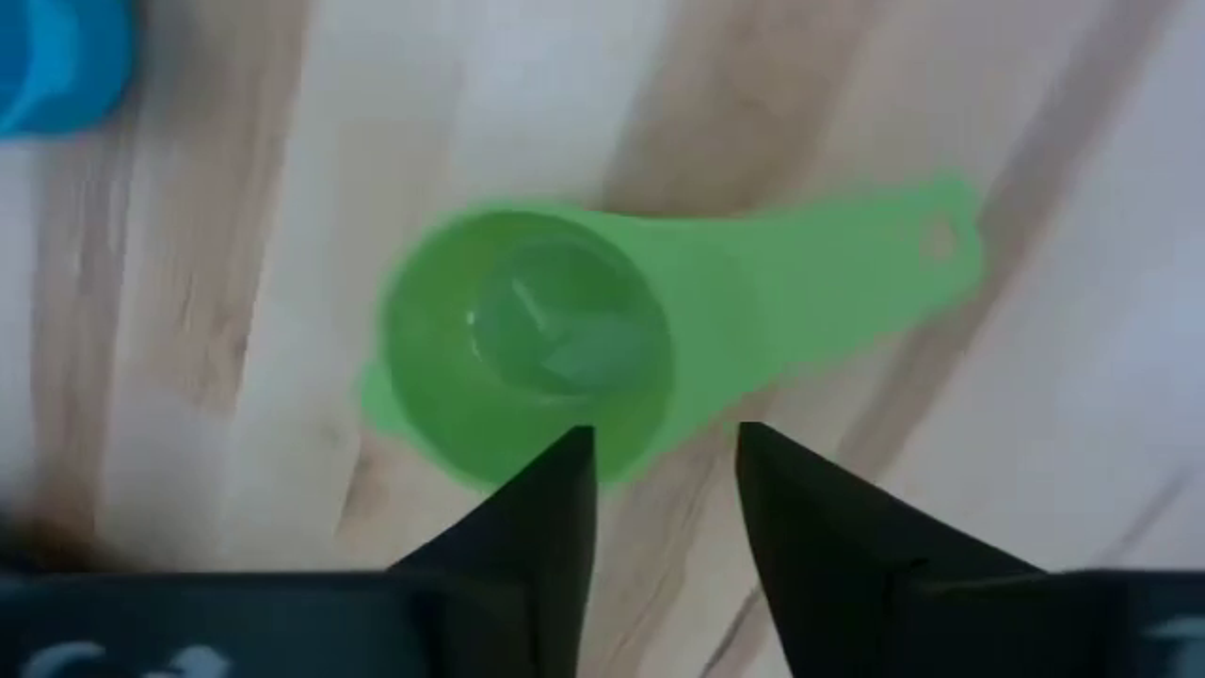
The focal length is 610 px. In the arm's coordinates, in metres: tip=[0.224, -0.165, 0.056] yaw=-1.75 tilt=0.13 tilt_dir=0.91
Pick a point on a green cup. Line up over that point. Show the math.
Green cup: pixel (575, 317)
Going straight down, the gripper lands at: (670, 356)
Gap right in the image ~ -0.026 m
Gap up in the image ~ 0.009 m
Image right, in the arm's axes = (cos(yaw), sin(yaw)) = (cos(-1.75), sin(-1.75)) = (-0.178, -0.984)
Image up, in the arm's axes = (-sin(yaw), cos(yaw)) = (0.984, -0.178)
Move = gap right * image right + gap up * image up = -0.026 * (-0.178, -0.984) + 0.009 * (0.984, -0.178) = (0.013, 0.024) m
Target = tip + move = (0.224, -0.165) + (0.013, 0.024) = (0.237, -0.141) m
Distance to move = sqrt(0.013**2 + 0.024**2) = 0.027 m
Lined up to begin with (within 0.02 m)? 0.027 >= 0.02, so no
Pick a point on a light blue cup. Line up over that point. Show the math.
Light blue cup: pixel (64, 36)
Going straight down, the gripper lands at: (670, 356)
Gap right in the image ~ -0.137 m
Gap up in the image ~ 0.078 m
Image right, in the arm's axes = (cos(yaw), sin(yaw)) = (cos(-1.75), sin(-1.75)) = (-0.178, -0.984)
Image up, in the arm's axes = (-sin(yaw), cos(yaw)) = (0.984, -0.178)
Move = gap right * image right + gap up * image up = -0.137 * (-0.178, -0.984) + 0.078 * (0.984, -0.178) = (0.101, 0.121) m
Target = tip + move = (0.224, -0.165) + (0.101, 0.121) = (0.325, -0.044) m
Distance to move = sqrt(0.101**2 + 0.121**2) = 0.158 m
Lined up to begin with (within 0.02 m)? 0.158 >= 0.02, so no
